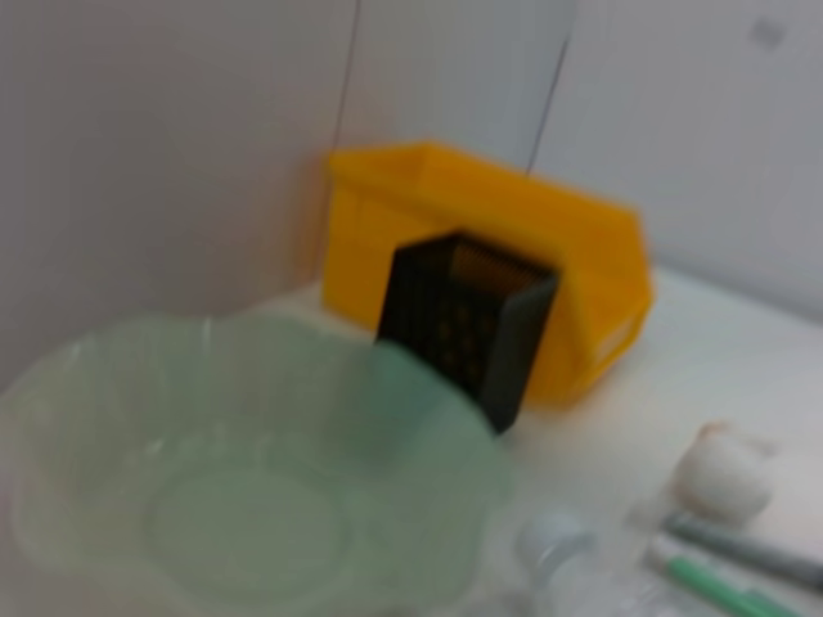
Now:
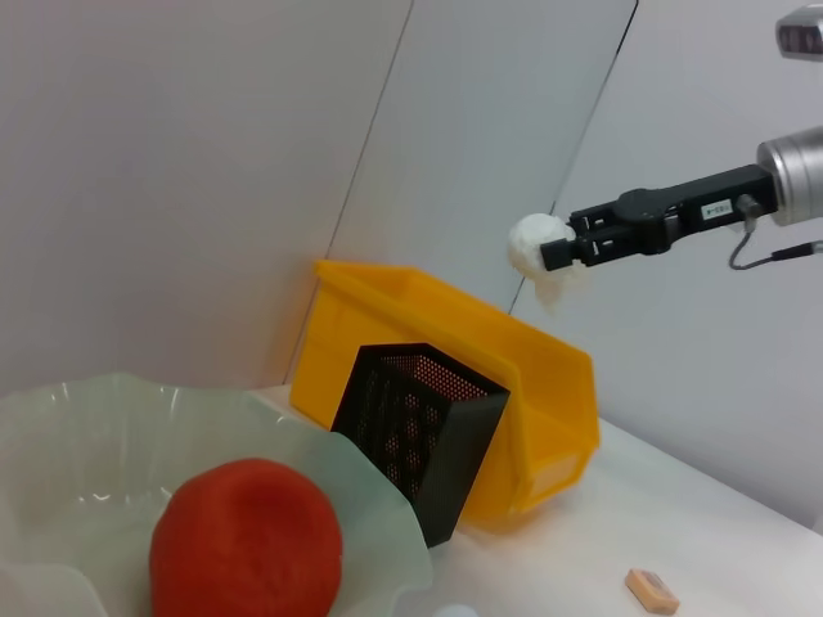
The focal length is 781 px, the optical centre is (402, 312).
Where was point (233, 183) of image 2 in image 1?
[224, 85]
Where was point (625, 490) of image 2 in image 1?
[679, 337]
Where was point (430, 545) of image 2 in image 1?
[497, 433]
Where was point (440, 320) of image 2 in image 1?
[466, 194]
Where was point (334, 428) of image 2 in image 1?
[382, 332]
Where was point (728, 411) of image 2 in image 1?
[774, 235]
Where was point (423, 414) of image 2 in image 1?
[475, 313]
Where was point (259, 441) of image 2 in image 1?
[306, 363]
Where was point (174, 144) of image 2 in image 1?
[151, 55]
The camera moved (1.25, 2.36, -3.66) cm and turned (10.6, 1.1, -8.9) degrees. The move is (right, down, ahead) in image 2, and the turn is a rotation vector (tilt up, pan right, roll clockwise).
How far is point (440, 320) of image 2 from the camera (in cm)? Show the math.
In image 1: (466, 194)
Lens distortion: small
Corrected for the turn = (466, 194) rotated by (-10.6, -1.1, 8.9) degrees = (457, 349)
Disparity in y = 349 − 320 = 29 px
Pixels from centre = 349 − 312 = 37 px
Depth = (focal length × move down − pixels from centre × move ahead) ÷ disparity = (781 × 2.36 − 37 × (-3.66)) ÷ 29 = (1843.16 − (-135.42)) ÷ 29 = 1978.58 ÷ 29 = 68.2 cm
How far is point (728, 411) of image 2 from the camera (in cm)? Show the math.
In image 1: (774, 235)
Lens distortion: small
Corrected for the turn = (774, 235) rotated by (-10.6, -1.1, 8.9) degrees = (754, 437)
Disparity in x = 754 − 728 = 26 px
Pixels from centre = 754 − 402 = 352 px
Depth = (focal length × move right − pixels from centre × move ahead) ÷ disparity = (781 × 1.25 − 352 × (-3.66)) ÷ 26 = (976.25 − (-1288.32)) ÷ 26 = 2264.57 ÷ 26 = 87.1 cm
